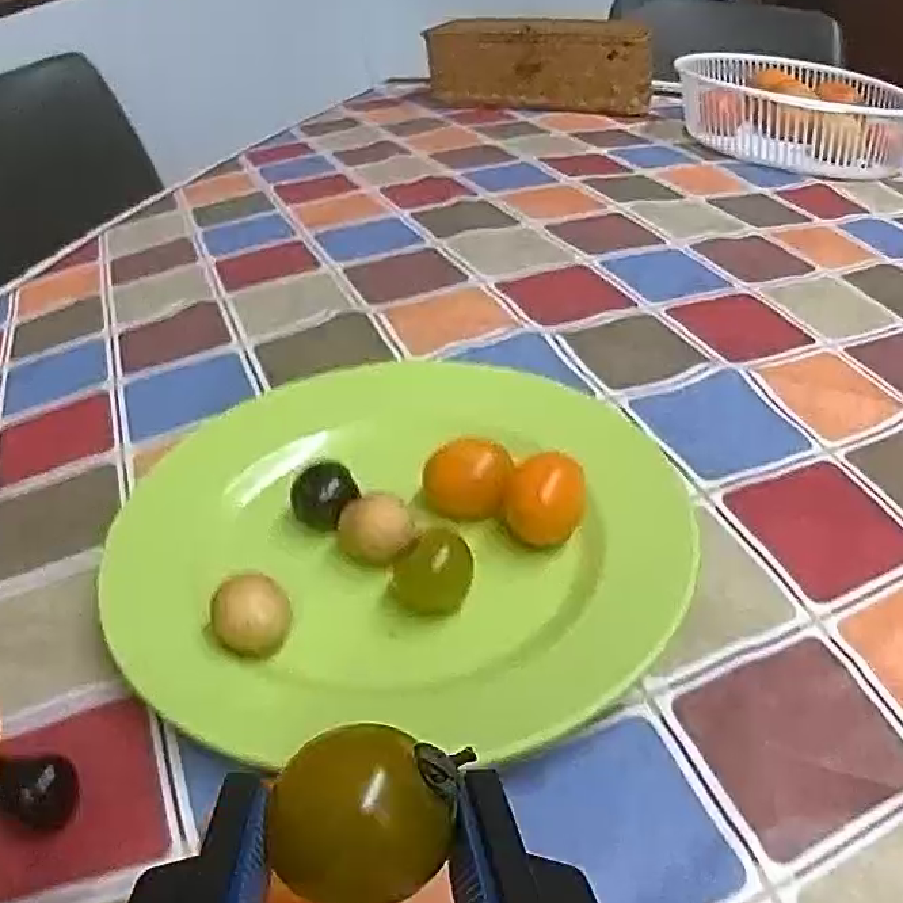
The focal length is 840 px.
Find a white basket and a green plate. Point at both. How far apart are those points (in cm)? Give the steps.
White basket: pixel (839, 140), depth ≈ 60.5 cm
Green plate: pixel (553, 636), depth ≈ 26.5 cm
Offset in the image plane ≈ 56.6 cm
Depth offset = 60.5 − 26.5 = 34.0 cm
Straight-line distance = √(offset in the image plane² + depth offset²) = √(56.6² + 34.0²) = 66.0 cm
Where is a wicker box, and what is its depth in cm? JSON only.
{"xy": [591, 67], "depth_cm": 75.9}
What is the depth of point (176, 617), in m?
0.288
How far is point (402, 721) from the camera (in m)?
0.244
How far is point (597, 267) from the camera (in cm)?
48.6
